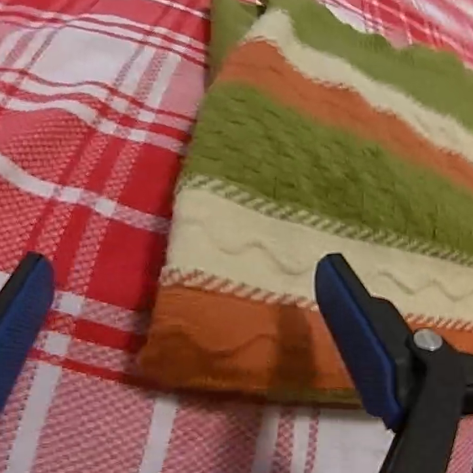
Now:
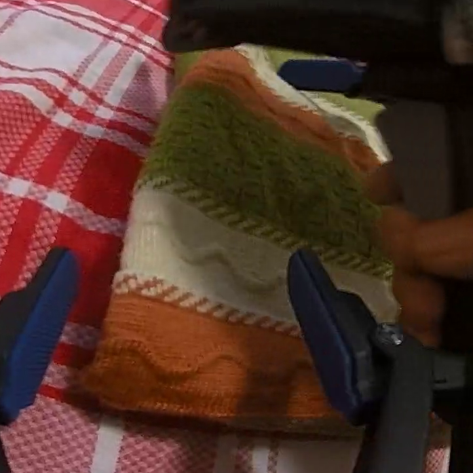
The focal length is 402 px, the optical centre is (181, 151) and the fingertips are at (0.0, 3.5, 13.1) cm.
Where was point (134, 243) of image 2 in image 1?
[177, 239]
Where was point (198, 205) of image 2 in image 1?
[235, 198]
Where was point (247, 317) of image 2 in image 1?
[284, 298]
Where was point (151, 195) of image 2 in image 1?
[190, 194]
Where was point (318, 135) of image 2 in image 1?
[353, 117]
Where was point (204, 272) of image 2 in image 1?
[242, 260]
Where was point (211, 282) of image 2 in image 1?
[249, 269]
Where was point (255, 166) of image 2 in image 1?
[289, 155]
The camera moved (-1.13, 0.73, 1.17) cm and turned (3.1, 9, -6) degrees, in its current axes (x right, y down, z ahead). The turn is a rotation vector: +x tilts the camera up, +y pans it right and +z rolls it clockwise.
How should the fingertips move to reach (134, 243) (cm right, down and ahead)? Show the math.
Match in image 1: (177, 239)
Lens distortion: small
Corrected for the turn = (177, 239) rotated by (-3.1, -9, 6) degrees = (102, 259)
Parallax in x = 102 - 134 = -32 px
Pixels from centre = 102 - 181 = -79 px
Depth = (focal length * move right - pixels from centre * move ahead) / parallax = (402 * (-1.13) - (-79) * 1.17) / (-32) = (-454.26 - (-92.43)) / (-32) = -361.83 / (-32) = 11.3 cm
Right of the camera = (x - centre x) * depth / focal length = (134 - 181) * 11.3 / 402 = -1.3 cm
Down from the camera = (y - centre y) * depth / focal length = (243 - 151) * 11.3 / 402 = 2.6 cm
From the fingertips = (right, down, depth) - fingertips = (-1.3, 2.6, 11.3) - (0.0, 3.5, 13.1) = (-1.3, -0.9, -1.8) cm
If I closed now, would that point be between the fingertips? maybe
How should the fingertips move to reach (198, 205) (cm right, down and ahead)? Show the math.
Match in image 1: (235, 198)
Lens distortion: small
Corrected for the turn = (235, 198) rotated by (-3.1, -9, 6) degrees = (165, 222)
Parallax in x = 165 - 198 = -33 px
Pixels from centre = 165 - 181 = -16 px
Depth = (focal length * move right - pixels from centre * move ahead) / parallax = (402 * (-1.13) - (-16) * 1.17) / (-33) = (-454.26 - (-18.72)) / (-33) = -435.54 / (-33) = 13.2 cm
Right of the camera = (x - centre x) * depth / focal length = (198 - 181) * 13.2 / 402 = 0.6 cm
Down from the camera = (y - centre y) * depth / focal length = (205 - 151) * 13.2 / 402 = 1.8 cm
From the fingertips = (right, down, depth) - fingertips = (0.6, 1.8, 13.2) - (0.0, 3.5, 13.1) = (0.6, -1.7, 0.1) cm
If I closed now, would that point be between the fingertips? maybe
